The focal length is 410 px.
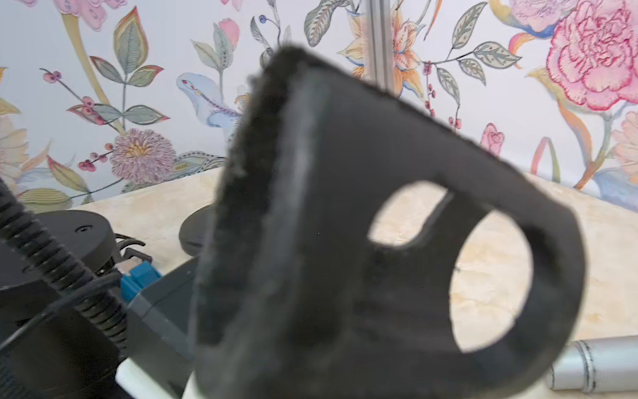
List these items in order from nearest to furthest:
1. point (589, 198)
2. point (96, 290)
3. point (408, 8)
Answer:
point (96, 290), point (589, 198), point (408, 8)

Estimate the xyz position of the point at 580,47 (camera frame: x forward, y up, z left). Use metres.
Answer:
(0.465, 0.174, -0.320)

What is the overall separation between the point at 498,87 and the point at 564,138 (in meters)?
0.131

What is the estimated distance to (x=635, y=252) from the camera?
0.349m

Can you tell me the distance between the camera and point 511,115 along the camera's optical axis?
1.923ft

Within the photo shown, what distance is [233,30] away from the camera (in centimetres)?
71.8

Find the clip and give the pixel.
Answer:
(325, 237)

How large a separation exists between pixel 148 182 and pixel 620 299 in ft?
2.249

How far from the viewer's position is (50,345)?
0.531 feet

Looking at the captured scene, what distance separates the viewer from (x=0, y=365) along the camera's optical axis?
0.500 ft

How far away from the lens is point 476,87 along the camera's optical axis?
25.09 inches

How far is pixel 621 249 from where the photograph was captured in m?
0.355

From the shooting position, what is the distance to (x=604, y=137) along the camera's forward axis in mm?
460

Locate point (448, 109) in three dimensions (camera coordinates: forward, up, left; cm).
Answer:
(71.1, 14.9, -23.2)

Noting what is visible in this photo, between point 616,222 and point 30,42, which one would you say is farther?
point 30,42

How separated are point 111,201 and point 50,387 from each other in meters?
0.507

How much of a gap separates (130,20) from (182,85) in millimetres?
99

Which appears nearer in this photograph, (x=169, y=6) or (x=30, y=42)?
(x=30, y=42)
